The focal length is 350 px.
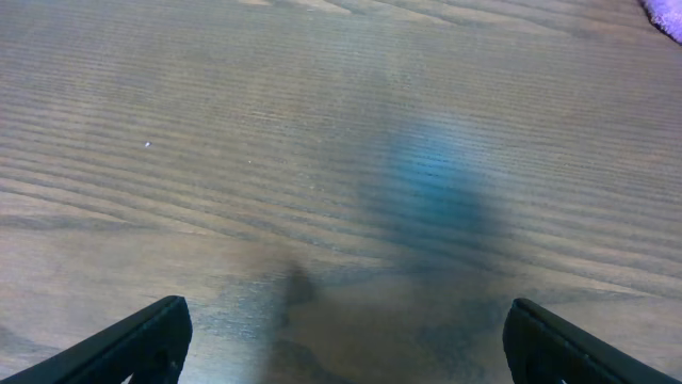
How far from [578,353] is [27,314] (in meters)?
0.221

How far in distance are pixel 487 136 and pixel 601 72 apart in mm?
101

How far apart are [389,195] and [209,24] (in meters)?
0.184

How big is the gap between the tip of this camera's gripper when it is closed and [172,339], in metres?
0.044

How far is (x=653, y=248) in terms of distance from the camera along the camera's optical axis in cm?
17.8

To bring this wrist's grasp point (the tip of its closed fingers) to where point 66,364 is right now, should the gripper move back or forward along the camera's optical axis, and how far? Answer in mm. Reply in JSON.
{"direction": "back", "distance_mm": 36}

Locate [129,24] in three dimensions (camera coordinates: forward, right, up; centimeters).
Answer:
(24.9, -15.6, 12.2)

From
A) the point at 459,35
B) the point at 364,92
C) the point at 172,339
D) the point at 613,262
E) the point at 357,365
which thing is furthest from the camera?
the point at 459,35

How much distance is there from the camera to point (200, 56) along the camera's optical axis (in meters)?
0.236

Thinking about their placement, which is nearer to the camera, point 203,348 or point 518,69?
point 203,348

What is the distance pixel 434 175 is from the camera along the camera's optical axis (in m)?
0.196

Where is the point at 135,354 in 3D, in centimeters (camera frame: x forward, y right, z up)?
(7.3, -4.4, -3.4)

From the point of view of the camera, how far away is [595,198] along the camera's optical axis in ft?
0.624

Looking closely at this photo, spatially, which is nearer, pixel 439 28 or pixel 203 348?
pixel 203 348

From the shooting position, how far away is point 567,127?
0.692ft

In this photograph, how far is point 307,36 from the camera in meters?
0.244

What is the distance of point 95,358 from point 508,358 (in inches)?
3.79

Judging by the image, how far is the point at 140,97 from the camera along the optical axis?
220mm

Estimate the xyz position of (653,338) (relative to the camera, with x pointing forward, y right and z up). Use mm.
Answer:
(160, 144, -68)

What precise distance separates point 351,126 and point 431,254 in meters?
0.089

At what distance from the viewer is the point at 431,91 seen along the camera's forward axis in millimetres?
223

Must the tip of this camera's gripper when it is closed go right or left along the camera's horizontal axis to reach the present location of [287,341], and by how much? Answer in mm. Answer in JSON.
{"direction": "left", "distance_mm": 25}

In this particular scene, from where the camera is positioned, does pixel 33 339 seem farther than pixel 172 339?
Yes

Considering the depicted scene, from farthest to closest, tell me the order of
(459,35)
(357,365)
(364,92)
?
1. (459,35)
2. (364,92)
3. (357,365)

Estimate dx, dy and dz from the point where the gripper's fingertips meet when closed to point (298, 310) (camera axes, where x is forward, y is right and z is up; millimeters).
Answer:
(70, -20, -23)

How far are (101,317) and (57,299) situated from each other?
0.026 meters

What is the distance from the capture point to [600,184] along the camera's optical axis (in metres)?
0.194
